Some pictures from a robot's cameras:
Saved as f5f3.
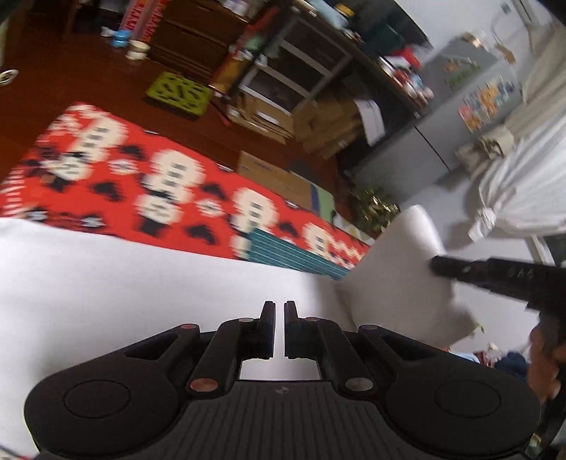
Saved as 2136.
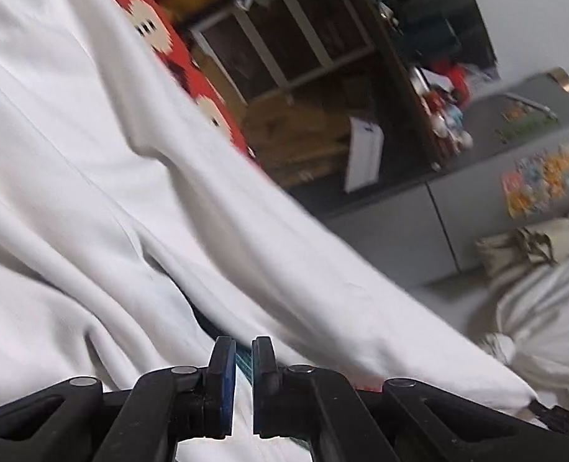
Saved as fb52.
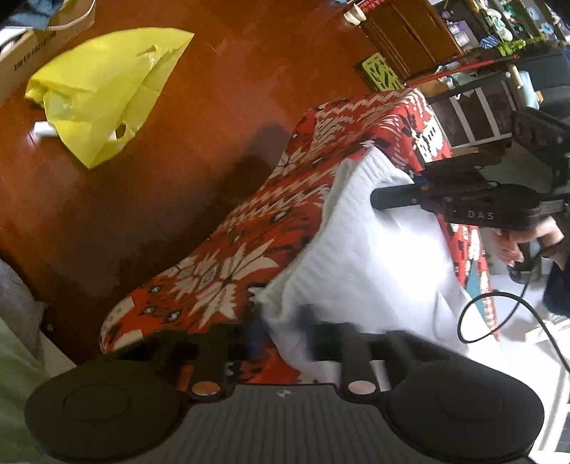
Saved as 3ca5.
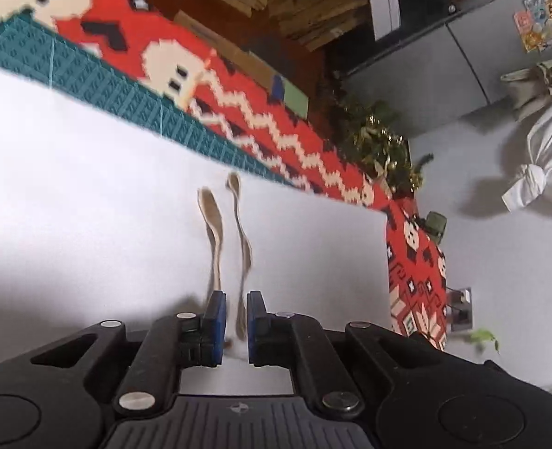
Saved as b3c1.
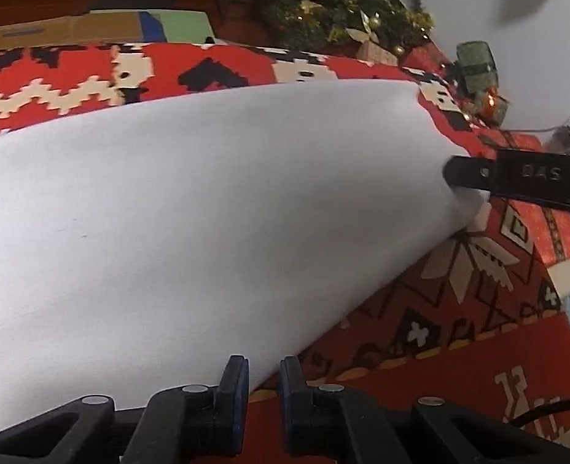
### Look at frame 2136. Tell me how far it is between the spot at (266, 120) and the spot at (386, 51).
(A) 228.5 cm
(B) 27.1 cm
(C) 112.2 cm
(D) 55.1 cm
(D)

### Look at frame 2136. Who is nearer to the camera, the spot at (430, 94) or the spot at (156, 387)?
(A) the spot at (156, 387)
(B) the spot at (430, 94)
(A)

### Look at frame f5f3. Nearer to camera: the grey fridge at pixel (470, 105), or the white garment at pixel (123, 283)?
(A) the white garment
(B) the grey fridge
(A)

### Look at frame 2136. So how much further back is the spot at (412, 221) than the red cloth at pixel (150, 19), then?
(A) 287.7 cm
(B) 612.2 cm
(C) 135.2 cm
(C)

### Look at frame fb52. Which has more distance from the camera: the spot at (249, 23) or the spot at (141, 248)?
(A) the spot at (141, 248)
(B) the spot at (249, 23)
(B)

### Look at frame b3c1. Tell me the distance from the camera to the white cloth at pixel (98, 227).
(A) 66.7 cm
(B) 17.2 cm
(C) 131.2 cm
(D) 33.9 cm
(B)

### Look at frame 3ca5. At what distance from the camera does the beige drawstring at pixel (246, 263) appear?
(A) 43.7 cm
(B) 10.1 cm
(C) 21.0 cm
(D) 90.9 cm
(C)

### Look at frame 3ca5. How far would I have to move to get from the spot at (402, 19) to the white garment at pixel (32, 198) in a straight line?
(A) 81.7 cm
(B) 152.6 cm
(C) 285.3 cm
(B)

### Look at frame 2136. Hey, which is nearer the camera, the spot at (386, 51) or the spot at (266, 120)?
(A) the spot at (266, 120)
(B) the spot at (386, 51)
(B)

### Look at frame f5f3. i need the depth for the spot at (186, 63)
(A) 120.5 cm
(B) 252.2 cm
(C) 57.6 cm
(A)

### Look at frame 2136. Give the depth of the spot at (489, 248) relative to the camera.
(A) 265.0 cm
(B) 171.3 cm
(B)

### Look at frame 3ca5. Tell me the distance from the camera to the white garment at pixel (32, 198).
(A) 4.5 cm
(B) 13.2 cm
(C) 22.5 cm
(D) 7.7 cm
(B)

